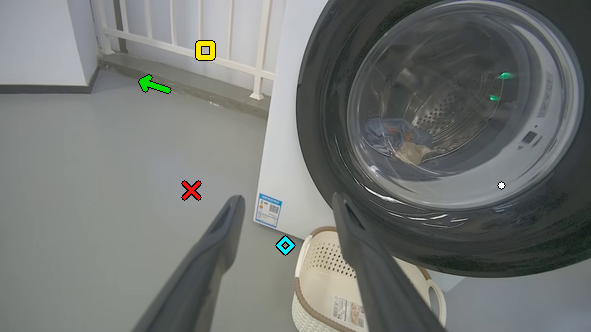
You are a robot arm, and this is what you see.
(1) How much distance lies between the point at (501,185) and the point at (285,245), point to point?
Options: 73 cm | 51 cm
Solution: 51 cm
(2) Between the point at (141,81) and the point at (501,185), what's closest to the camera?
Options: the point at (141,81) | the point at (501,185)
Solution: the point at (501,185)
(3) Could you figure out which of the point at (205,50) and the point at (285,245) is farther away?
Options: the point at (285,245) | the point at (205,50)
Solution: the point at (205,50)
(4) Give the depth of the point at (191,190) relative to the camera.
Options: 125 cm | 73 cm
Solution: 73 cm
